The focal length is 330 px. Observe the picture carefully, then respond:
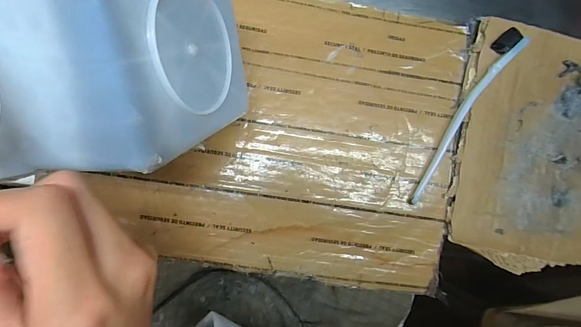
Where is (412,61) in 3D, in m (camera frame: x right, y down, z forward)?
(0.107, -0.089, 0.287)

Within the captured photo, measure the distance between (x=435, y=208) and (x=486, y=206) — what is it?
4.4cm

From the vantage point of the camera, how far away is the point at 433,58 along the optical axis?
28.7cm

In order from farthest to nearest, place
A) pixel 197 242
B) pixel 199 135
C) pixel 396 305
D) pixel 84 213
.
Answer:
1. pixel 396 305
2. pixel 197 242
3. pixel 199 135
4. pixel 84 213

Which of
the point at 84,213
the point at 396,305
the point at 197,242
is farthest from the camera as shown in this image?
the point at 396,305

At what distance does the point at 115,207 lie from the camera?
0.859 ft

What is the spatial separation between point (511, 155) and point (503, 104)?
0.04m

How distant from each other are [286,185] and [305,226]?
3.8cm

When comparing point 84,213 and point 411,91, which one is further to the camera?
point 411,91

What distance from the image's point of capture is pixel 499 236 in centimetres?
28.3

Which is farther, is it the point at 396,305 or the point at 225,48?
the point at 396,305

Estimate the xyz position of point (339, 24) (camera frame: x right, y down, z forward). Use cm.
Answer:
(4.2, -12.1, 28.5)

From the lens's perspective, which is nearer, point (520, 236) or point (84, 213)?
point (84, 213)

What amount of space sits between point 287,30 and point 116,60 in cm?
18.3

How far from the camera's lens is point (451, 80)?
28.7cm

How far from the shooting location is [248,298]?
1.235 feet

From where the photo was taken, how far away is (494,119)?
11.21 inches

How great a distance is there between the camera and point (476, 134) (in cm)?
28.4

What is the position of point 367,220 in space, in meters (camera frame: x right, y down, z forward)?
(0.065, 0.048, 0.278)

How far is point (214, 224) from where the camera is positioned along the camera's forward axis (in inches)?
10.55

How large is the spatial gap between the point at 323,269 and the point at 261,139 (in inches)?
4.76

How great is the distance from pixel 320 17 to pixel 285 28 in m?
0.03

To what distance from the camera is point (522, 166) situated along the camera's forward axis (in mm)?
284
